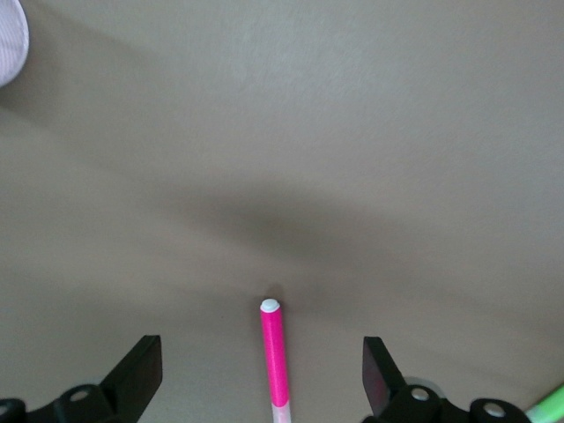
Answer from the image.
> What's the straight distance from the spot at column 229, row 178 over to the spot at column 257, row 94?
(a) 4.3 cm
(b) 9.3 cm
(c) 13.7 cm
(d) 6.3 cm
d
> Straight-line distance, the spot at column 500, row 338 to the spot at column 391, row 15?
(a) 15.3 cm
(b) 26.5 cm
b
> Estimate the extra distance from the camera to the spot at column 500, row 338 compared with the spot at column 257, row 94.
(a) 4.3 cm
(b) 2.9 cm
a
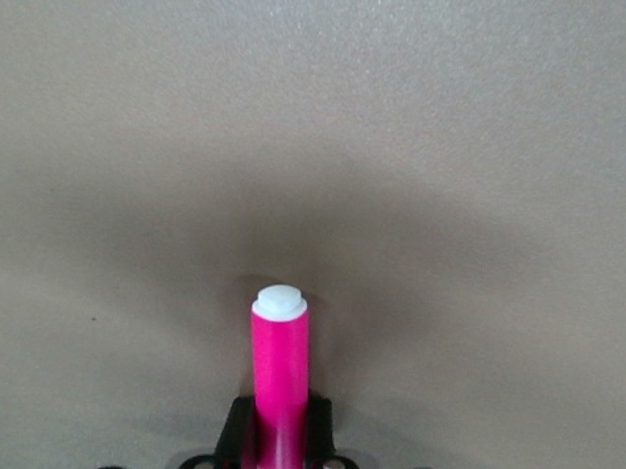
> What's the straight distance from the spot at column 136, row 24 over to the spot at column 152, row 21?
0.4 cm
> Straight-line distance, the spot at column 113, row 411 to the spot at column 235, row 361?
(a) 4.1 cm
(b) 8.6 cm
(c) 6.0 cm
a
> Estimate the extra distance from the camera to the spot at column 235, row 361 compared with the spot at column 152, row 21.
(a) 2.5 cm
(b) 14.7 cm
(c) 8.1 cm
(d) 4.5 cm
a
